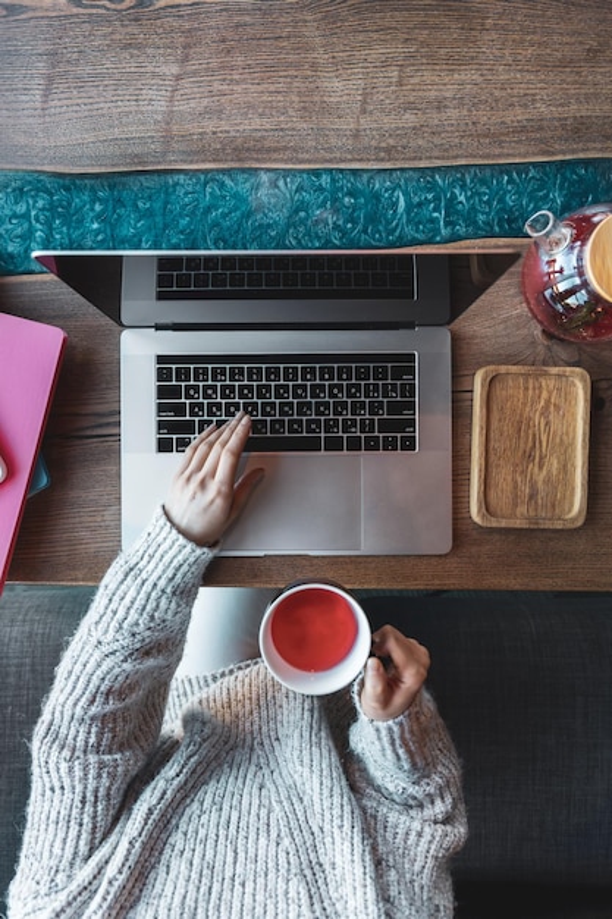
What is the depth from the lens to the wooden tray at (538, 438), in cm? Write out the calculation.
Opposite edges: (529, 366), (529, 529)
Physical size across the line of sight ≈ 18.4 cm
Size in pixels = 529 − 366 = 163 px
Focal length ≈ 750 px
Depth = focal length × physical size ÷ size in pixels = 750 × 18.4 ÷ 163 = 84.7 cm
